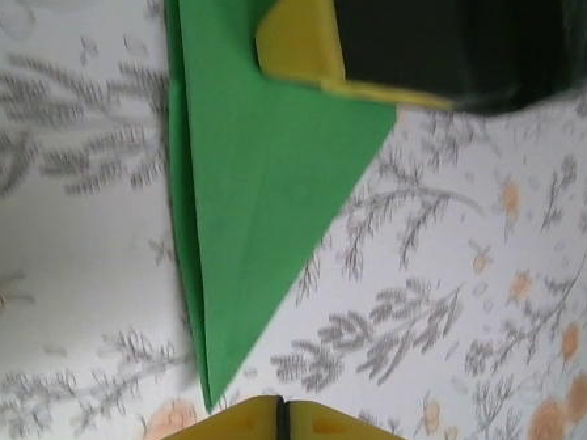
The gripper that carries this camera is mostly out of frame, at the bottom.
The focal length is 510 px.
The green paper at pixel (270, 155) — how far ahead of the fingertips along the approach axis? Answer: ~9.8 cm
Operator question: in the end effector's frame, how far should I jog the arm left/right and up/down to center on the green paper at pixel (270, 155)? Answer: 0.3 cm left; 2.2 cm up
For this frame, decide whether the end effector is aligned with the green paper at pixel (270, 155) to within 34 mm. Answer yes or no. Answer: yes
